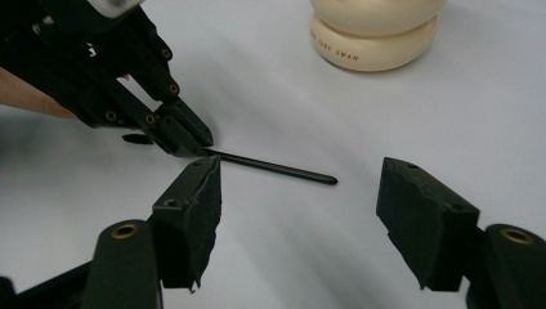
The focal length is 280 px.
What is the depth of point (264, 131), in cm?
21.2
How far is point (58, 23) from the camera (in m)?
0.11
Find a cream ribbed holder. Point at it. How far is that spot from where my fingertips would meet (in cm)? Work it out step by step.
Where the fingertips would meet: at (294, 170), depth ≈ 11.2 cm
Cream ribbed holder: at (372, 35), depth ≈ 19.8 cm
Ahead = object depth − fingertip depth = 19.8 − 11.2 = 8.6 cm
Right of the fingertips ≈ 6.2 cm
Down from the fingertips ≈ -9.1 cm
Total distance = √(ahead² + right² + down²) = √(8.6² + 6.2² + (-9.1)²) = 14.0 cm
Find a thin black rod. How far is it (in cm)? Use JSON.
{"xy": [308, 175], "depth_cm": 18.3}
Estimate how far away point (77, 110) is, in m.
0.15
